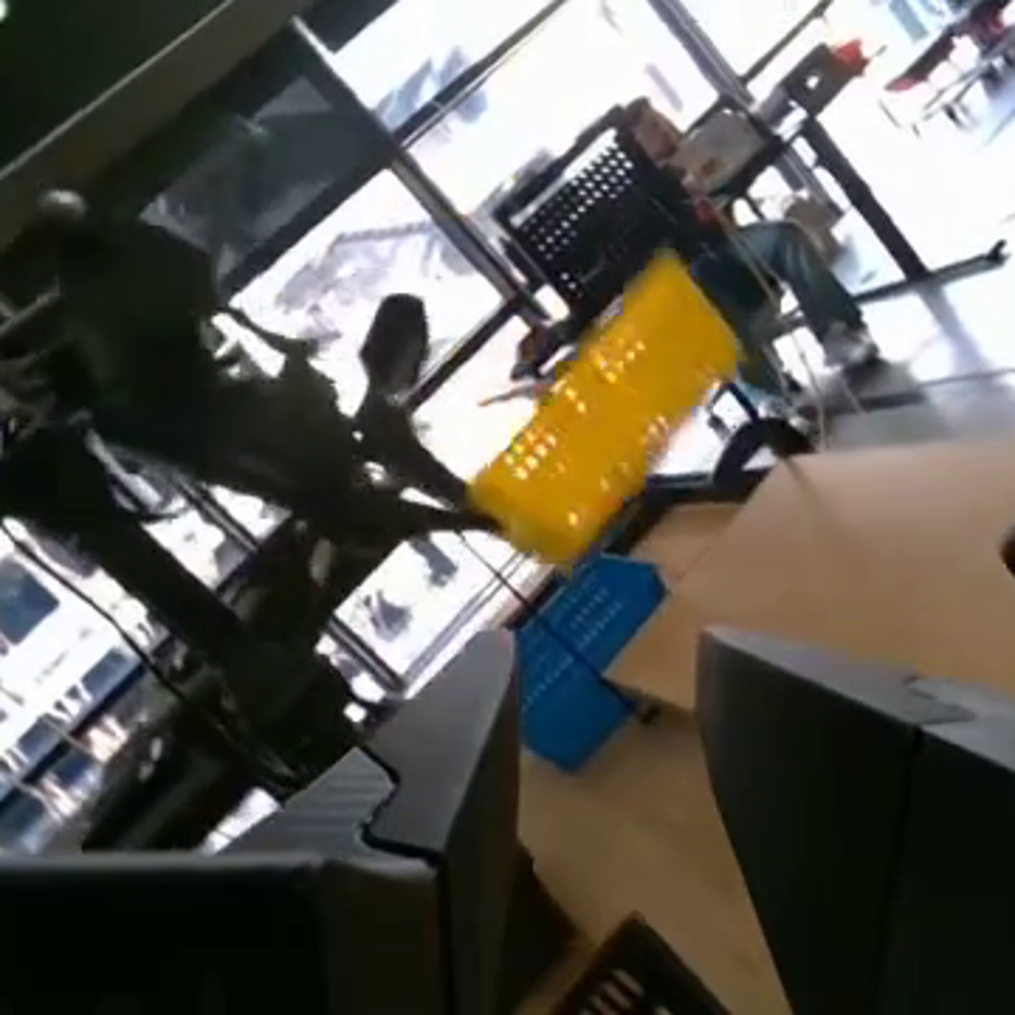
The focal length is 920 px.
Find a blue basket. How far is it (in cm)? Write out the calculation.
Pixel: (601, 607)
Opposite edges: (546, 757), (609, 555)
Apparent size = √((609 − 546)² + (757 − 555)²) = 212 px
True size ≈ 15.1 cm
Distance = focal length × true size / apparent size = 920 × 15.1 / 212 = 65.5 cm
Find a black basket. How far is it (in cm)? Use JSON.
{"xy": [638, 971], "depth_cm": 34.4}
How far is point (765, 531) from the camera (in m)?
0.570
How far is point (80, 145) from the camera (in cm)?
313.5
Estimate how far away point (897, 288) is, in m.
3.333
